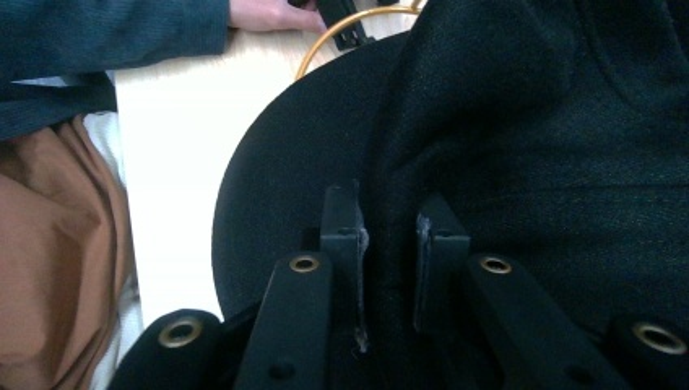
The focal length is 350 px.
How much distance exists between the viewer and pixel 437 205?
9.4cm

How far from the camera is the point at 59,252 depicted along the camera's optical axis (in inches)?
13.28

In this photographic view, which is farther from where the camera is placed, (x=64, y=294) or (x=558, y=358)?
(x=64, y=294)

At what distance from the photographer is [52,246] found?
333mm

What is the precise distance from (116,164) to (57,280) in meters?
0.13

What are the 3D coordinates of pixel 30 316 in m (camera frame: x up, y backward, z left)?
(-0.108, -0.312, 0.279)

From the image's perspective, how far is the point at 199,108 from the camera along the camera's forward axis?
396mm

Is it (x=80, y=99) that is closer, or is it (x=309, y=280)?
(x=309, y=280)

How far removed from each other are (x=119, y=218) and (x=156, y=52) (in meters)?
0.18

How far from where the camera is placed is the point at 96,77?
424mm

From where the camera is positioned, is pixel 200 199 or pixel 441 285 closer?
pixel 441 285

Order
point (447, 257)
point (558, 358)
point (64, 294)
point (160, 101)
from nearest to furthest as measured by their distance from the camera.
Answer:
point (558, 358), point (447, 257), point (64, 294), point (160, 101)

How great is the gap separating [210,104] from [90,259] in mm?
206

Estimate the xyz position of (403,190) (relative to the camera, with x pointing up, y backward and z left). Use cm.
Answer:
(0.1, -10.1, -1.7)

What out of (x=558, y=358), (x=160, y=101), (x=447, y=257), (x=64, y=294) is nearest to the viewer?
(x=558, y=358)

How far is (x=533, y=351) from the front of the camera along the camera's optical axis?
0.05m

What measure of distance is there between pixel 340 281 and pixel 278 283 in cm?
1.9

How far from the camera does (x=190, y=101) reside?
1.300ft

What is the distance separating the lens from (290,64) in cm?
41.7

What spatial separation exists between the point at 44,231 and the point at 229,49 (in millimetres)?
265

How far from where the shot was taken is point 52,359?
12.89 inches

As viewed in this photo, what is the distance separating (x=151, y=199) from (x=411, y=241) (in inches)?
14.00

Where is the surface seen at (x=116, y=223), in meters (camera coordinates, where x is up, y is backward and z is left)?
(-0.031, -0.381, 0.247)
